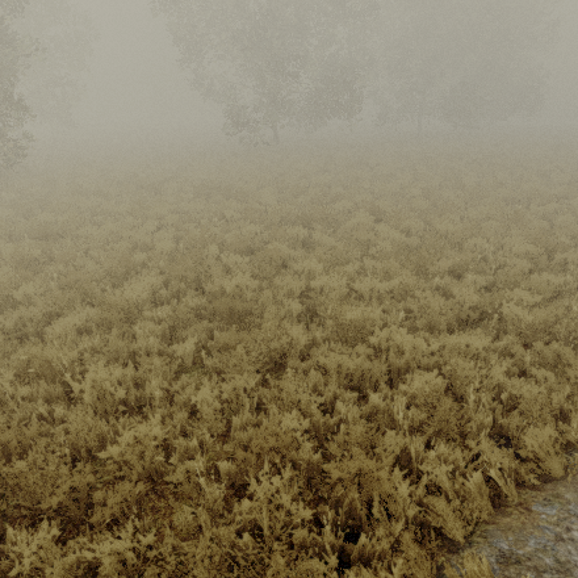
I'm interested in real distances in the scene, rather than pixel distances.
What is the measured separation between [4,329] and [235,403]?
4042 mm

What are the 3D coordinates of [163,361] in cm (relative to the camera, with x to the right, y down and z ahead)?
(-163, 96, 541)

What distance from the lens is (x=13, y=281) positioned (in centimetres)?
761

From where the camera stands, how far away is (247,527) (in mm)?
3400

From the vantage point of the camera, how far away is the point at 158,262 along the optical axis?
30.0ft

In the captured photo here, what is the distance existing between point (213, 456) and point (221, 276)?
13.4 feet

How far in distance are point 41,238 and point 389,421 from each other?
1028 cm

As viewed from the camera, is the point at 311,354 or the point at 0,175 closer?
the point at 311,354

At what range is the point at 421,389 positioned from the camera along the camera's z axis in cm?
452

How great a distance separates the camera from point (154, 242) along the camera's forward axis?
10.5 meters

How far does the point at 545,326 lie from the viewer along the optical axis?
6161 millimetres

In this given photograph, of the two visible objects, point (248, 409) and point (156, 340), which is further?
point (156, 340)

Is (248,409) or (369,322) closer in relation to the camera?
(248,409)

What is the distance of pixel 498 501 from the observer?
3704 millimetres

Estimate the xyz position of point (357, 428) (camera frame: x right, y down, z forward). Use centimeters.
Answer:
(68, 139, 403)

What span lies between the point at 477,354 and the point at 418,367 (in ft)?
3.13

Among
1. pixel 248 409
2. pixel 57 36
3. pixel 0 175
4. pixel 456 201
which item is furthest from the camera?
pixel 57 36

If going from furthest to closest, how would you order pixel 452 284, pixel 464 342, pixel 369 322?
pixel 452 284 → pixel 369 322 → pixel 464 342
